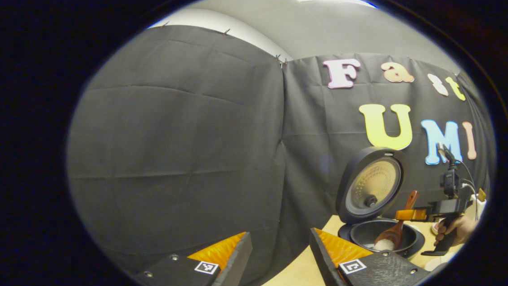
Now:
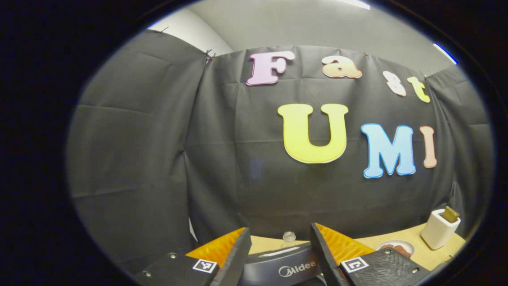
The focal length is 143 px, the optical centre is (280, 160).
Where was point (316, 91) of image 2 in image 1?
[384, 93]
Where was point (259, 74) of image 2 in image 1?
[337, 79]
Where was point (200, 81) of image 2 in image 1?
[283, 82]
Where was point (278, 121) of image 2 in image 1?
[361, 118]
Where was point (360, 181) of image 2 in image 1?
[423, 167]
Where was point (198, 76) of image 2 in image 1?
[280, 78]
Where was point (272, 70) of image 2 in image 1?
[346, 75]
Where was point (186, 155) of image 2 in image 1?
[283, 143]
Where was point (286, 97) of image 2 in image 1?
[363, 99]
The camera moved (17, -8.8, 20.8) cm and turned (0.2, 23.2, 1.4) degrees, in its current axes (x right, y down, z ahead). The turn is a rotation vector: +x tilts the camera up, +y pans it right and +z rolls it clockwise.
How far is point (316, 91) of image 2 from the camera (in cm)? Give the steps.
Same point in image 1: (384, 93)
Lens distortion: too large to triangulate
Depth by eye ≈ 68.9 cm
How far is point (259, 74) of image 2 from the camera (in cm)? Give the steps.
Same point in image 1: (337, 79)
Lens distortion: too large to triangulate
Depth by eye ≈ 73.1 cm
